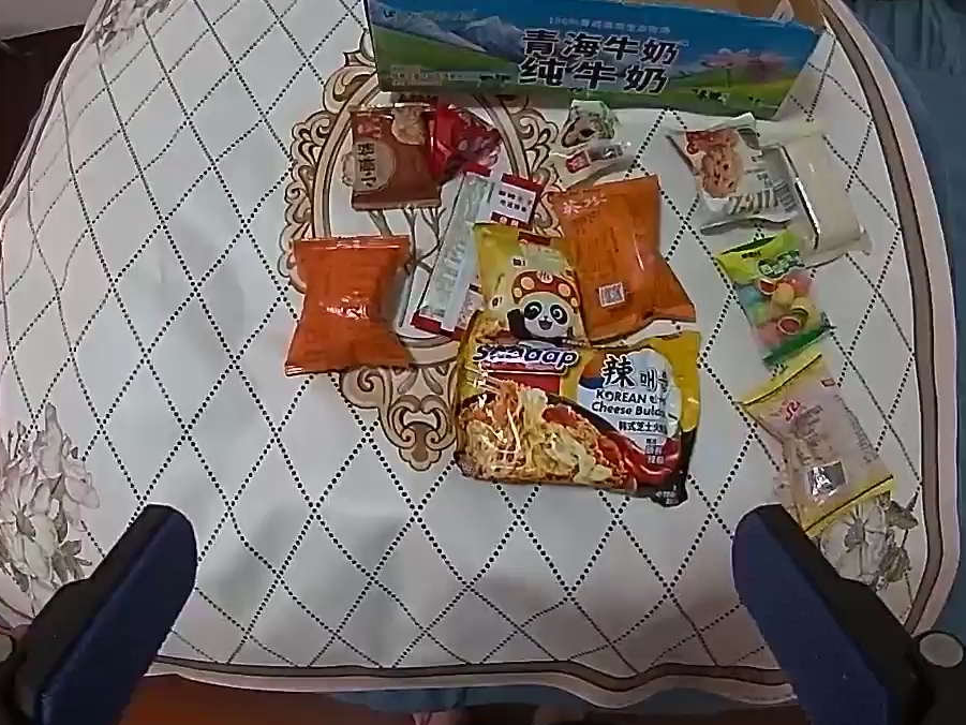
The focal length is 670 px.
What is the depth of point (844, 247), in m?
0.594
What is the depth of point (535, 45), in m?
0.585
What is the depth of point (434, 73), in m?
0.636
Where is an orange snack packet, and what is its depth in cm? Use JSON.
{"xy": [345, 272], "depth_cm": 60.9}
